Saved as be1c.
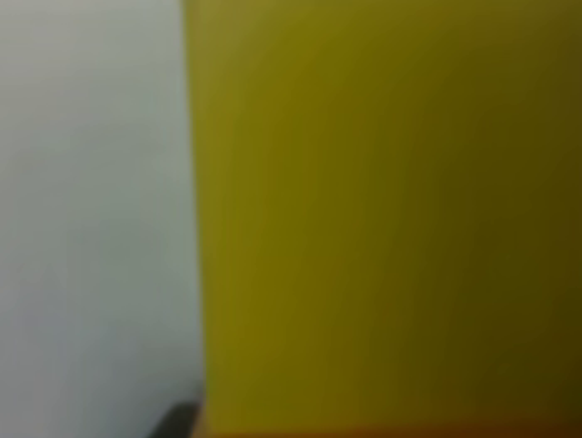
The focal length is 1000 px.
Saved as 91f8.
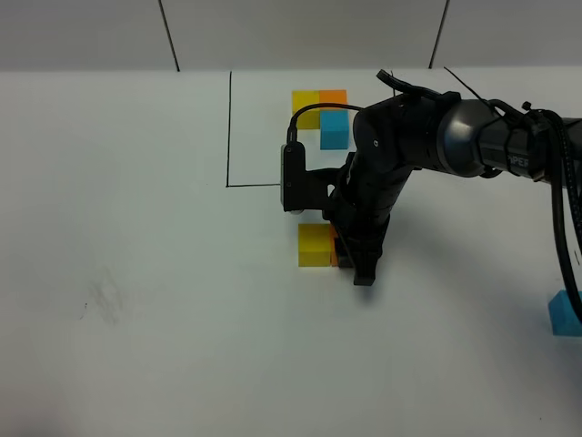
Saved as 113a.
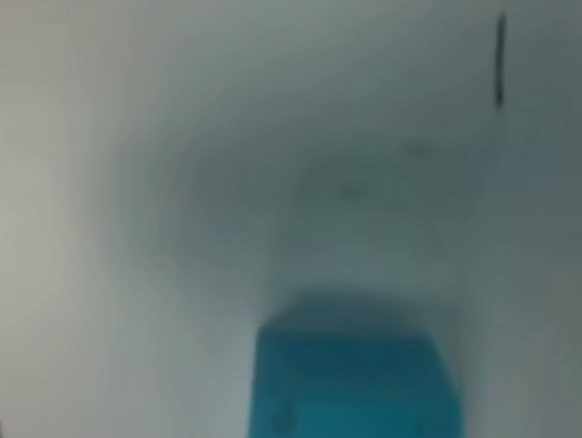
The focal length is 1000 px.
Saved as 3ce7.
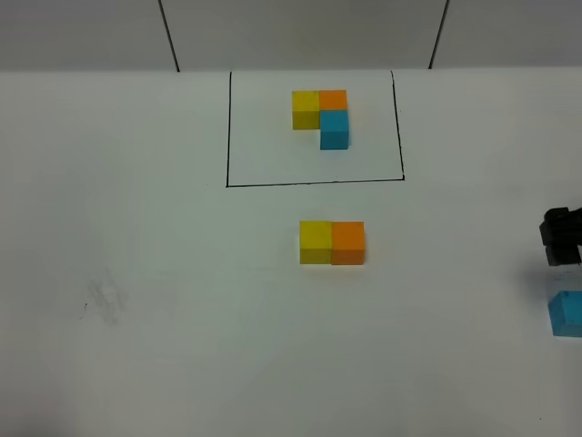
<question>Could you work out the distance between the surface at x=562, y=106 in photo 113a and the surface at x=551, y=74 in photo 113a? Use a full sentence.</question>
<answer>The direct distance between the surface at x=562, y=106 in photo 113a and the surface at x=551, y=74 in photo 113a works out to 7 mm.</answer>
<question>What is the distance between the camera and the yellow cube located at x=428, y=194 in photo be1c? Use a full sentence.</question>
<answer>The estimated depth of the yellow cube located at x=428, y=194 in photo be1c from the camera is 95 mm.</answer>
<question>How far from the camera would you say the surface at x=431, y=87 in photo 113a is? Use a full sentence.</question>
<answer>The surface at x=431, y=87 in photo 113a is at a depth of 209 mm.</answer>
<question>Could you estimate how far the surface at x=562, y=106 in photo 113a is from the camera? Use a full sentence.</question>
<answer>The depth of the surface at x=562, y=106 in photo 113a is 210 mm.</answer>
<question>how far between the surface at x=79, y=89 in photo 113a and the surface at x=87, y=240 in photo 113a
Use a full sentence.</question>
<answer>Taking depth into account, the surface at x=79, y=89 in photo 113a and the surface at x=87, y=240 in photo 113a are 32 mm apart.</answer>
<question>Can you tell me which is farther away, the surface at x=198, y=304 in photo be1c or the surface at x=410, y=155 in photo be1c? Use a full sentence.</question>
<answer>Seen from the camera, of the surface at x=198, y=304 in photo be1c and the surface at x=410, y=155 in photo be1c the further one is the surface at x=198, y=304 in photo be1c.</answer>
